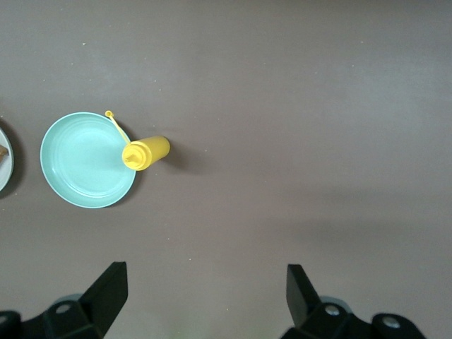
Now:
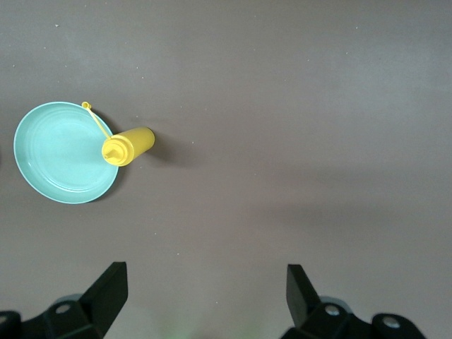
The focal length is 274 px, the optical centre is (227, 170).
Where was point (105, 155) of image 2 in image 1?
[125, 159]
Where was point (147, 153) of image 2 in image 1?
[162, 160]
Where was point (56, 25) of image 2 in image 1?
[83, 44]
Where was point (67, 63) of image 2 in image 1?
[91, 78]
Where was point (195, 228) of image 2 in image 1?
[207, 234]
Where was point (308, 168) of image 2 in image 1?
[317, 176]
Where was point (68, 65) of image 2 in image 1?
[92, 79]
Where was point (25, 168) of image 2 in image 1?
[49, 174]
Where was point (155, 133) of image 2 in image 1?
[170, 141]
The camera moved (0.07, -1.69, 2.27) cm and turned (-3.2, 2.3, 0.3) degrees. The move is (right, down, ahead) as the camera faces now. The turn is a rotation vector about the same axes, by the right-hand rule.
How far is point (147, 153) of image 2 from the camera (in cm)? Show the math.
In image 1: (162, 160)
Lens distortion: small
Corrected for the turn = (162, 160) rotated by (3.2, -2.3, -0.3) degrees = (150, 145)
Shift in y = 145 - 153 = -8 px, too small to triangulate
Depth by eye ≈ 54.6 cm
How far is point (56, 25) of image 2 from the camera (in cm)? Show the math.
In image 1: (83, 44)
Lens distortion: small
Corrected for the turn = (83, 44) rotated by (3.2, -2.3, -0.3) degrees = (64, 23)
Shift in x = 64 - 56 = 8 px, too small to triangulate
Depth by eye ≈ 48.7 cm
